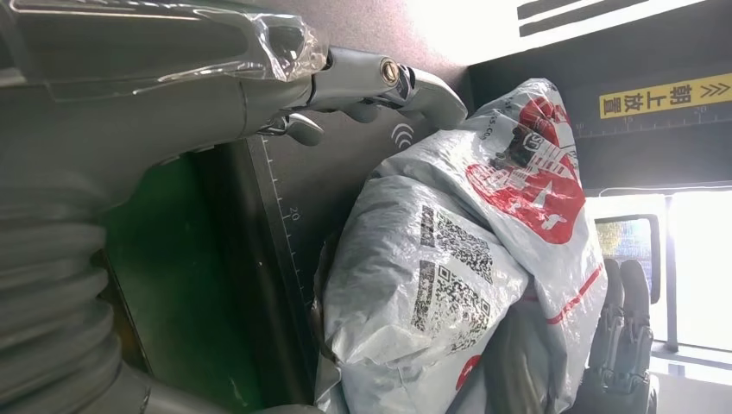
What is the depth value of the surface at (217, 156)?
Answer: Roughly 141 mm.
